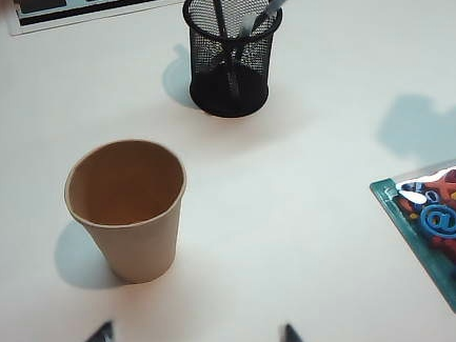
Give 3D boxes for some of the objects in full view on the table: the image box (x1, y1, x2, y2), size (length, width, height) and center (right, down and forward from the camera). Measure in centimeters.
- brown paper cup: [64, 140, 185, 283], [7.3, 7.1, 9.4], [-6.8, 3.5, 34.8] cm

